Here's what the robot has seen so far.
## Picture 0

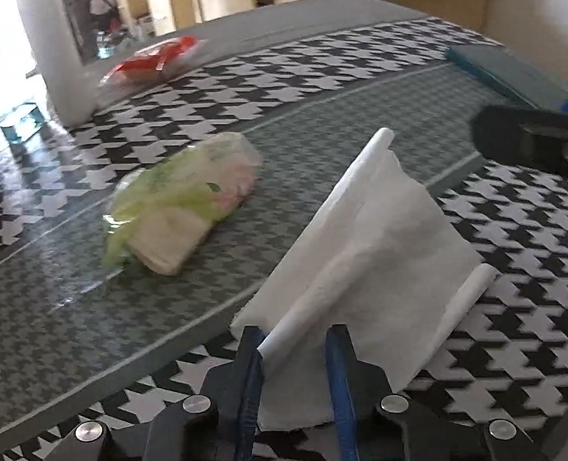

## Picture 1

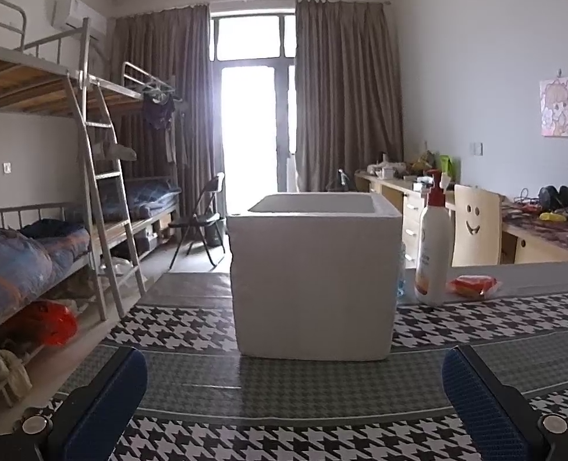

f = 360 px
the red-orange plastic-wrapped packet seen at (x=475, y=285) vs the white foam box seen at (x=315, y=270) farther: the red-orange plastic-wrapped packet
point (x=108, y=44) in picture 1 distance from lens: 347.6 cm
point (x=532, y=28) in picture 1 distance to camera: 135.8 cm
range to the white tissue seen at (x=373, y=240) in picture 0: 13.1 cm
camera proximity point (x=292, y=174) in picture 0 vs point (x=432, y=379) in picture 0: point (x=432, y=379) in picture 0
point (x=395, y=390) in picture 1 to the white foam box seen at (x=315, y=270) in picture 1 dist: 14.4 cm
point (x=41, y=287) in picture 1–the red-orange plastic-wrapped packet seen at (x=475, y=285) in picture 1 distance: 141.8 cm
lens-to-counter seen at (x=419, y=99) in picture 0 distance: 24.5 cm
